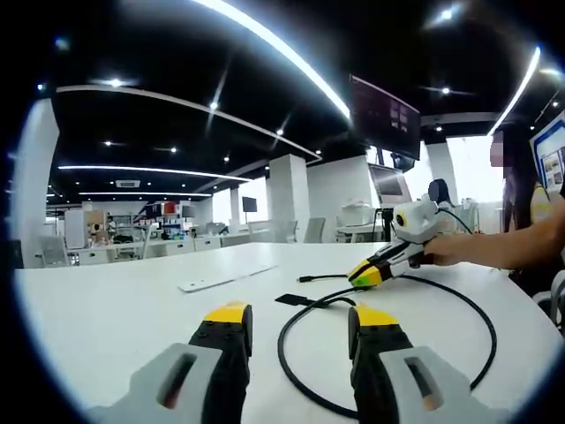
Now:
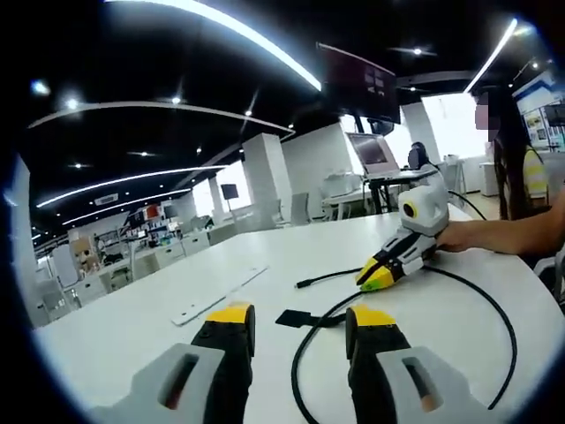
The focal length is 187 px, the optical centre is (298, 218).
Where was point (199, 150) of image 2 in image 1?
[226, 159]
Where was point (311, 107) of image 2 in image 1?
[339, 136]
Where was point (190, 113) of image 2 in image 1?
[224, 121]
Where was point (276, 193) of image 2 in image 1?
[294, 214]
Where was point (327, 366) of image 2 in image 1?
[313, 333]
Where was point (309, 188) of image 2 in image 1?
[327, 214]
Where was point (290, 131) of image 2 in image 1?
[317, 157]
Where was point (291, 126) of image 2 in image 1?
[319, 152]
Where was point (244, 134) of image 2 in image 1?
[273, 153]
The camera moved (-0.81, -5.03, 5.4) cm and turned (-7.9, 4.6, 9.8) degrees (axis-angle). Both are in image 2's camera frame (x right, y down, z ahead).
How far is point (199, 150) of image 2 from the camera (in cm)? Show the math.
Match in image 1: (226, 159)
Lens distortion: too large to triangulate
Depth by eye ≈ 409.9 cm
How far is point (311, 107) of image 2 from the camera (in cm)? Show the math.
Match in image 1: (339, 136)
Lens distortion: too large to triangulate
Depth by eye ≈ 362.8 cm
